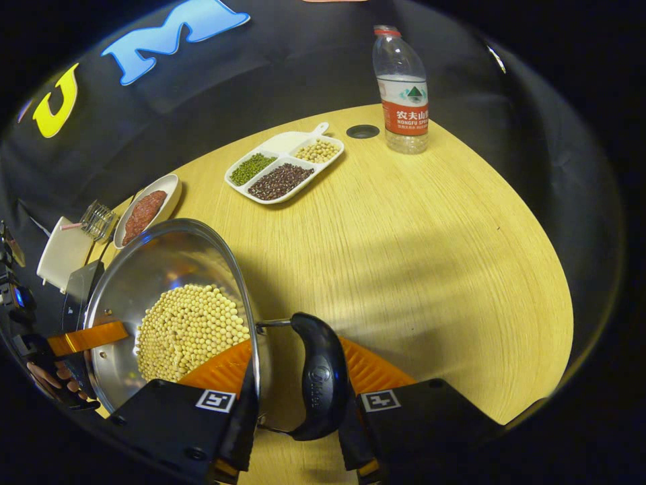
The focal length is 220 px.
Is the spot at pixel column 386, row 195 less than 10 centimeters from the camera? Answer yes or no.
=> no
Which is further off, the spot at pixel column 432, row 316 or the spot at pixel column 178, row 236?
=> the spot at pixel column 178, row 236
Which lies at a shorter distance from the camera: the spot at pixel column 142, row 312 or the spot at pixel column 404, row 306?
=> the spot at pixel column 404, row 306
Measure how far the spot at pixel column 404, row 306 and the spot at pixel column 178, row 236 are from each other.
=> 20.9 centimeters
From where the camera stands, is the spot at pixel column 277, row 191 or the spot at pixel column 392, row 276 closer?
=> the spot at pixel column 392, row 276
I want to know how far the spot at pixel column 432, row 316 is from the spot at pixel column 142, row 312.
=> 31.5 centimeters
